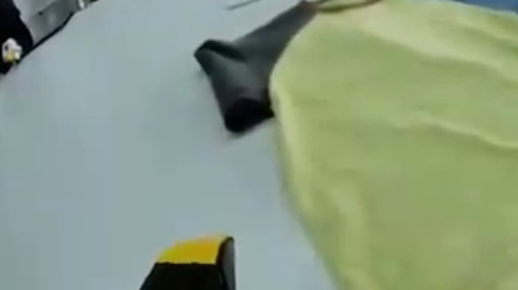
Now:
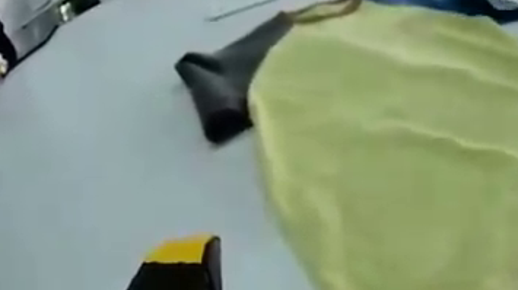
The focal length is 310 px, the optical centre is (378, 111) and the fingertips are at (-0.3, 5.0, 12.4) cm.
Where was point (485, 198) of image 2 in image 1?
[508, 198]
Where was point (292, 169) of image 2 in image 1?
[313, 161]
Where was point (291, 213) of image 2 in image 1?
[311, 206]
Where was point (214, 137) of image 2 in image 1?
[234, 127]
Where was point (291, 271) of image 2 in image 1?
[310, 267]
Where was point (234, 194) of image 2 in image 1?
[253, 186]
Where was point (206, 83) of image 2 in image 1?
[226, 72]
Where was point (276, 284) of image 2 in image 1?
[294, 280]
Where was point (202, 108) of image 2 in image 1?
[221, 97]
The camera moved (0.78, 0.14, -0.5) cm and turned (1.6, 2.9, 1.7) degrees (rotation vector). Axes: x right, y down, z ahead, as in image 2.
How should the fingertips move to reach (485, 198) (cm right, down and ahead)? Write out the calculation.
In image 1: (508, 198)
Lens distortion: too large to triangulate
Estimated depth ~ 21.0 cm
Right of the camera ~ 7.8 cm
Down from the camera ~ 6.4 cm
From the fingertips = (right, down, depth) - fingertips = (7.8, 6.4, 21.0) - (-0.3, 5.0, 12.4) = (8.1, 1.4, 8.6) cm
Between the fingers? no
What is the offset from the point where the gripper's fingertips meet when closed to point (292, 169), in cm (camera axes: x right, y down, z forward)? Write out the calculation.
In image 1: (313, 161)
Lens distortion: small
With the camera's turn undone = (313, 161) rotated by (-1.6, -2.9, -1.7) degrees = (298, 173)
Disparity in x = 298 - 292 = 6 px, too small to triangulate
Estimated depth ~ 23.2 cm
Right of the camera ~ -6.7 cm
Down from the camera ~ 4.5 cm
From the fingertips = (right, down, depth) - fingertips = (-6.7, 4.5, 23.2) - (-0.3, 5.0, 12.4) = (-6.4, -0.5, 10.8) cm
Between the fingers? no
